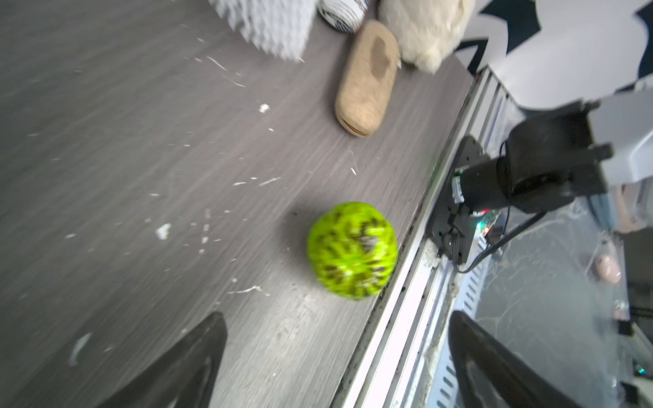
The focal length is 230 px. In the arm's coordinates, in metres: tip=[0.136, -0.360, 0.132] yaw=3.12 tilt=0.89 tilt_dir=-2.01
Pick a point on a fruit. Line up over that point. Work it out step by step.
Fruit: pixel (352, 241)
Spot straight below the gripper: (270, 301)
Gap right in the picture ≈ 0.038 m
Gap up in the picture ≈ 0.041 m
Picture right, in the arm's axes = (cos(yaw), sin(yaw)) = (cos(3.12), sin(3.12)) = (-1.000, 0.022)
Picture up, in the arm's axes = (-sin(yaw), cos(yaw)) = (-0.022, -1.000)
Move = gap right × picture right + gap up × picture up = 0.038 × (-1.000, 0.022) + 0.041 × (-0.022, -1.000) = (-0.039, -0.040) m
Goal = tip + move = (0.136, -0.360) + (-0.039, -0.040) = (0.097, -0.400) m
Distance to move = √((-0.039)² + (-0.040)²) = 0.056 m
Lined up to begin with (within 0.02 m)? 0.056 ≥ 0.02, so no
